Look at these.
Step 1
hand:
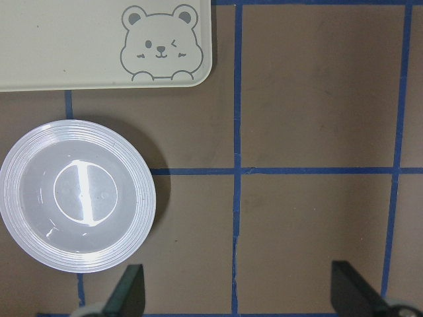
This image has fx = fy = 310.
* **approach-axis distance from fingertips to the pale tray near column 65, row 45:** 28.9 centimeters
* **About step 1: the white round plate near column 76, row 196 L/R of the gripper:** Left
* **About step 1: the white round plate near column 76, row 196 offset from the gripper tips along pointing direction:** 29.5 centimeters
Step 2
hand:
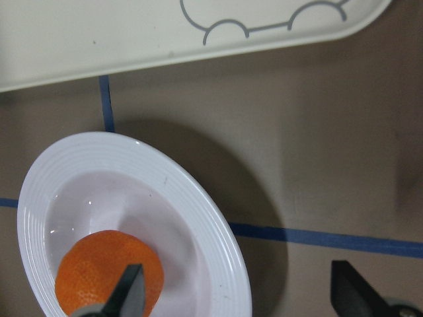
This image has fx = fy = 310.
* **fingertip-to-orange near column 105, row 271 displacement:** Left: 8.3 centimeters, then down: 2.1 centimeters, then forward: 4.0 centimeters
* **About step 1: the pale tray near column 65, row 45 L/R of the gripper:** Left
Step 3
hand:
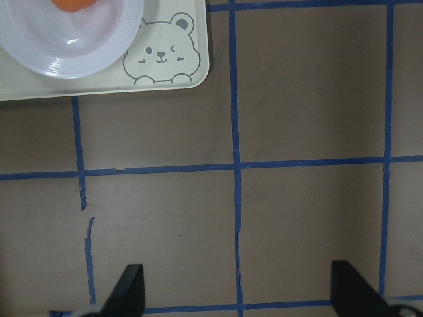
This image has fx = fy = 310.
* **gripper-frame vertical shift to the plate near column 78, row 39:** Up: 20.1 centimeters
